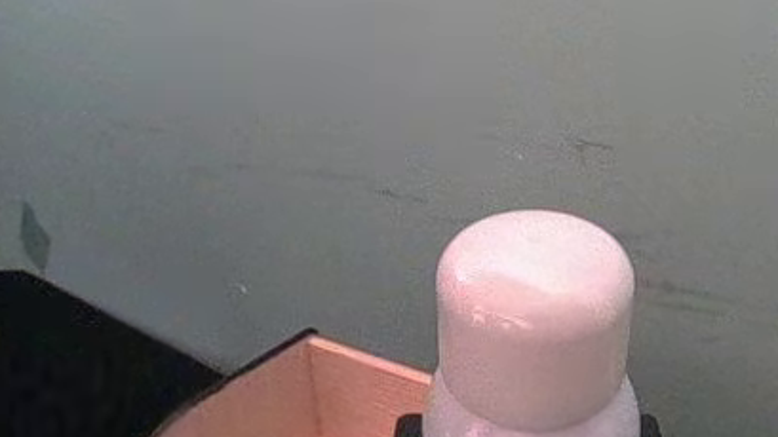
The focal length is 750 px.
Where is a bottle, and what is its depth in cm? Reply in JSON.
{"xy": [531, 415], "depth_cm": 12.3}
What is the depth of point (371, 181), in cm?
41.2
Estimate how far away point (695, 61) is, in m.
0.283
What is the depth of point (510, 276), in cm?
11.8
